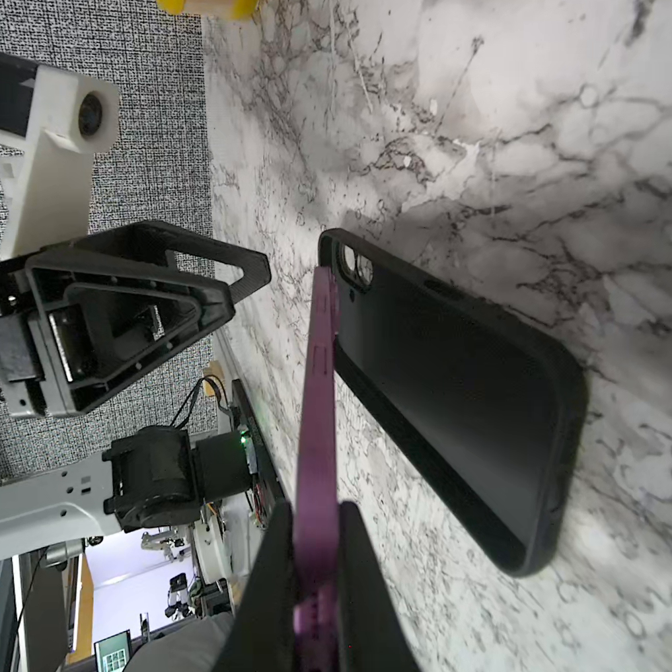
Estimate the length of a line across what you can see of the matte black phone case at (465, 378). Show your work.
True size ≈ 13.3 cm
Opposite edges: (343, 230), (565, 498)
Size in pixels = √((565 − 343)² + (498 − 230)²) = 348 px
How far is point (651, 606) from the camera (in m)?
0.10
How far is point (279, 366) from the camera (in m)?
0.39
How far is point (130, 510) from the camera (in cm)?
42.1
